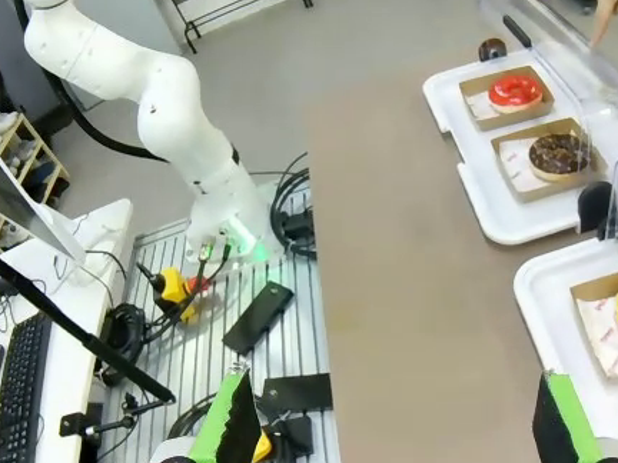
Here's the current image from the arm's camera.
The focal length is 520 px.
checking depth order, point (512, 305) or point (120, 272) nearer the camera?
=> point (512, 305)
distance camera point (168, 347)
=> roughly 99.1 centimetres
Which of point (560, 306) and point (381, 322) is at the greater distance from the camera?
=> point (381, 322)
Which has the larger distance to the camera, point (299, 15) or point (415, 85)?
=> point (299, 15)
